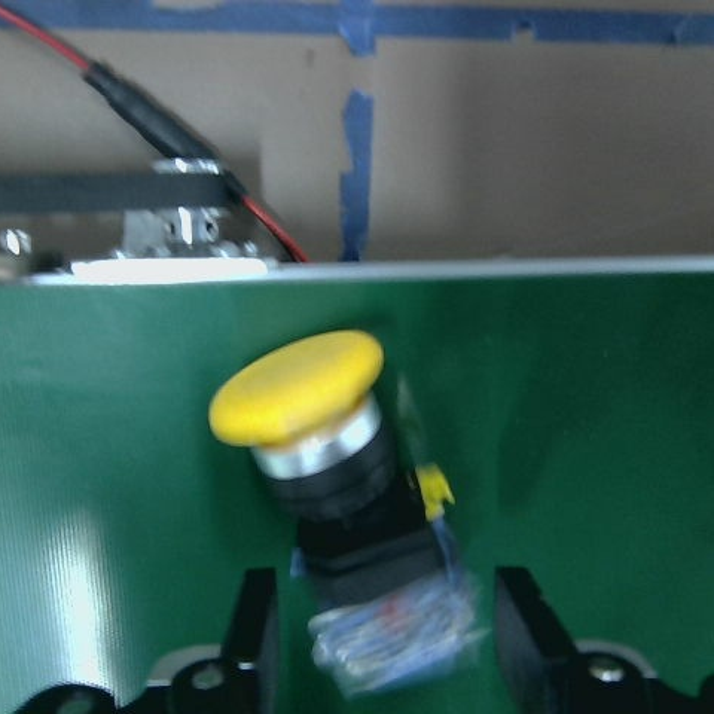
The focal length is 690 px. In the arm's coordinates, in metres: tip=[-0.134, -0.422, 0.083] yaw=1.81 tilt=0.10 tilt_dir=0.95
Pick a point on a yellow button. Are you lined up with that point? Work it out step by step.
Yellow button: pixel (301, 387)
Spot straight below the gripper: (377, 584)
Offset right in the picture ≈ -0.017 m
Offset up in the picture ≈ 0.053 m
Picture right, in the arm's axes = (cos(yaw), sin(yaw)) = (cos(1.81), sin(1.81)) = (-0.237, 0.972)
Picture up, in the arm's axes = (-sin(yaw), cos(yaw)) = (-0.972, -0.237)
Move = offset right · picture right + offset up · picture up = -0.017 · (-0.237, 0.972) + 0.053 · (-0.972, -0.237) = (-0.047, -0.029) m
Target = tip + move = (-0.134, -0.422) + (-0.047, -0.029) = (-0.181, -0.451) m
Length of the move = √((-0.047)² + (-0.029)²) = 0.055 m
Lined up (within 0.02 m)? 0.055 ≥ 0.02, so no
